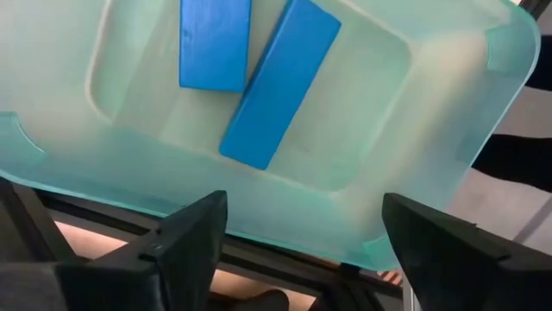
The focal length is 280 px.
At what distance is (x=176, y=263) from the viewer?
2.64 inches

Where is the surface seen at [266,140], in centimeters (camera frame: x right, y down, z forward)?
(-0.7, -1.0, 16.1)

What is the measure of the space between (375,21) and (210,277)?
6.30 inches

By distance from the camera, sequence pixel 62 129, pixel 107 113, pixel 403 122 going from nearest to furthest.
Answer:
pixel 62 129 → pixel 107 113 → pixel 403 122

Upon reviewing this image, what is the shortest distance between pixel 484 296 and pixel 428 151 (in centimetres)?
11.1

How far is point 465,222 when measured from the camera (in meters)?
0.076

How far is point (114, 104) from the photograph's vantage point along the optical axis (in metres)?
0.152

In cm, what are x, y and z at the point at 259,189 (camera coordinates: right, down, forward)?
(-1.2, 2.0, 17.9)

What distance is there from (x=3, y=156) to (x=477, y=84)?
20.1 cm

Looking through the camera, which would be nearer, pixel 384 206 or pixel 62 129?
pixel 384 206

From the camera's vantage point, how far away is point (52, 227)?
120 millimetres

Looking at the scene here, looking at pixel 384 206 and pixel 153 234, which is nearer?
pixel 153 234

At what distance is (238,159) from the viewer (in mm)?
165

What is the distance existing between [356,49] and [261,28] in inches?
2.29

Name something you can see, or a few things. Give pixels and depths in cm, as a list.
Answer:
- green bin (414,104): 17.9 cm

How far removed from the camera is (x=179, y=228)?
0.243 feet

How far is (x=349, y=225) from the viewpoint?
186 mm

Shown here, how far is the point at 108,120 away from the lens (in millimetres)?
153
